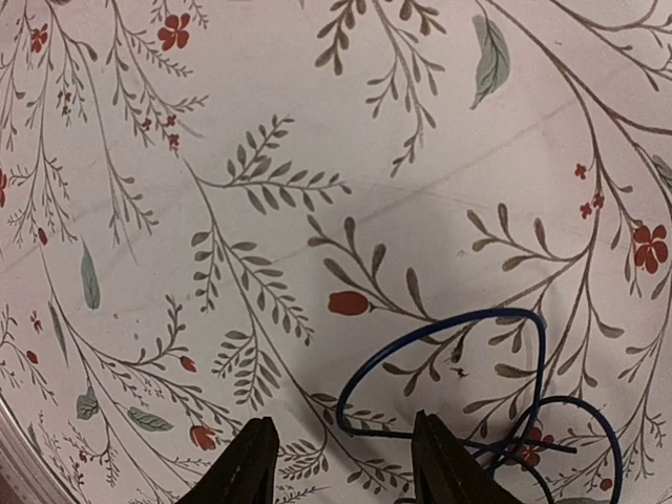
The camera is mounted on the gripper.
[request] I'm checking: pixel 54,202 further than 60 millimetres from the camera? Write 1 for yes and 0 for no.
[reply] 1
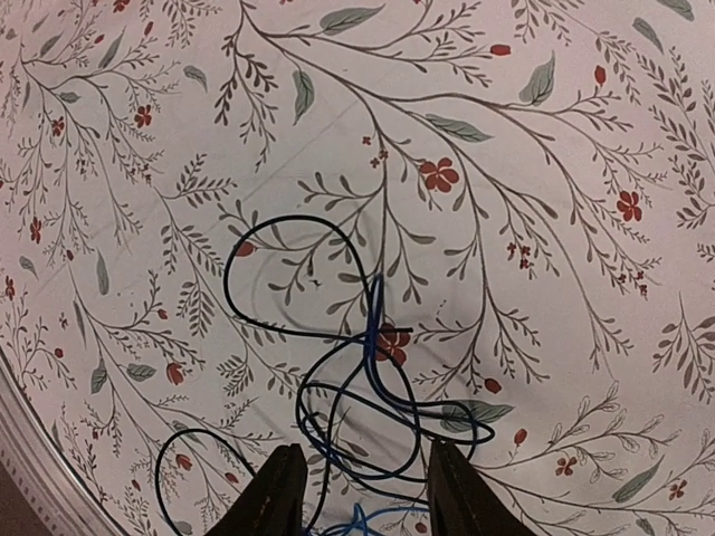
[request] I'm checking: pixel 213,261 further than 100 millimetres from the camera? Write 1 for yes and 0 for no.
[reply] 1
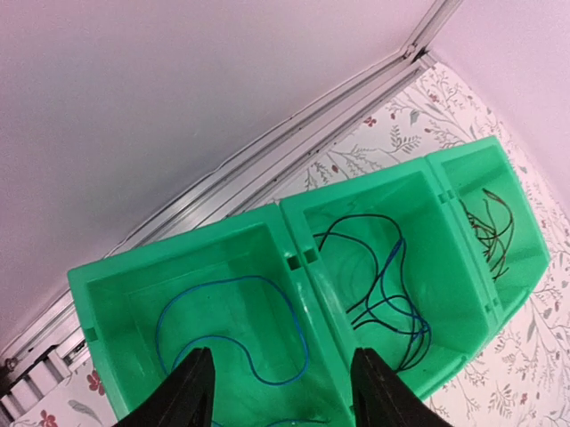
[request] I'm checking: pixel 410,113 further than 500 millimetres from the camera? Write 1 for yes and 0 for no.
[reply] 0
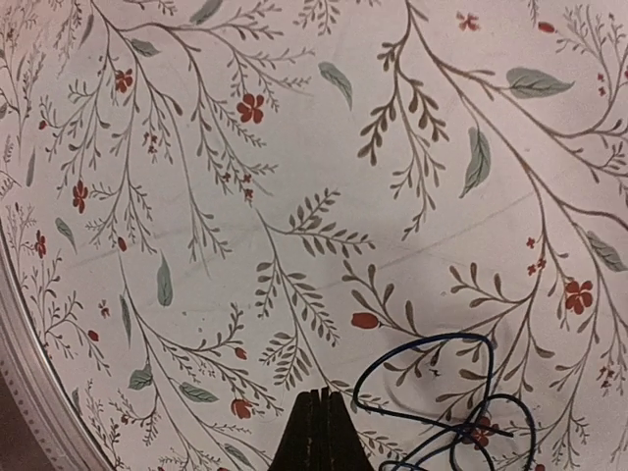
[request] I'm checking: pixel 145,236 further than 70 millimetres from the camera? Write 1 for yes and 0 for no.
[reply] 1
